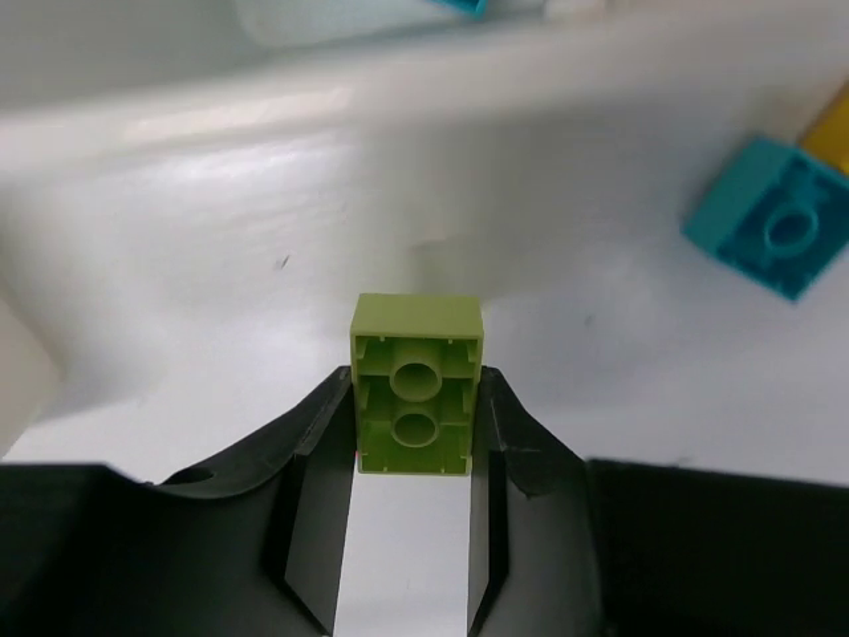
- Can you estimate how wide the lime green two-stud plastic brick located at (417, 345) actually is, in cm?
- Around 3.1 cm.
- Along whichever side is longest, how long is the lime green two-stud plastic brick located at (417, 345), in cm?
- Around 5.0 cm.
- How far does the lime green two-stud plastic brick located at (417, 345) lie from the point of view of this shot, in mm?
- Around 131 mm.
